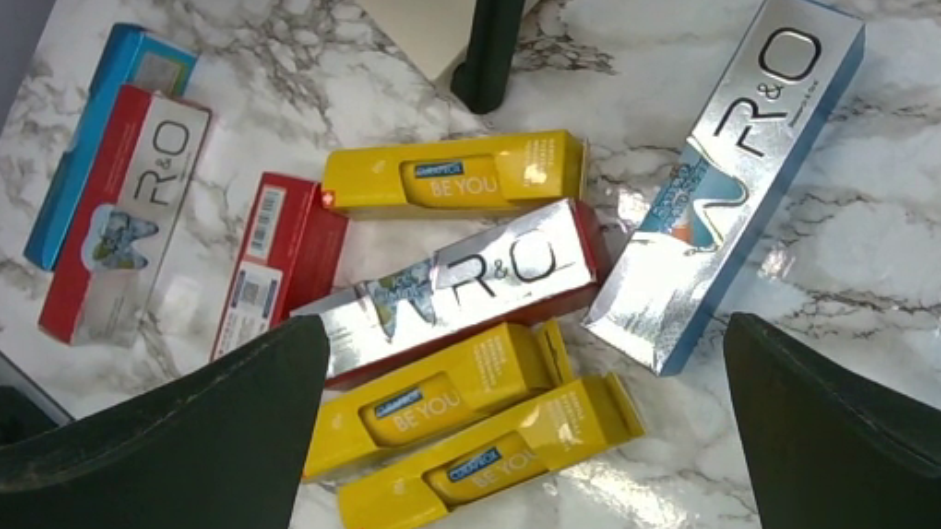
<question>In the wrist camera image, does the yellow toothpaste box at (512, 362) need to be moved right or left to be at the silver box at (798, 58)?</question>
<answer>right</answer>
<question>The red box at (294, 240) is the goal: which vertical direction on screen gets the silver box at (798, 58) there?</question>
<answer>down</answer>
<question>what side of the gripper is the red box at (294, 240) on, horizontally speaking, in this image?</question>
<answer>left</answer>
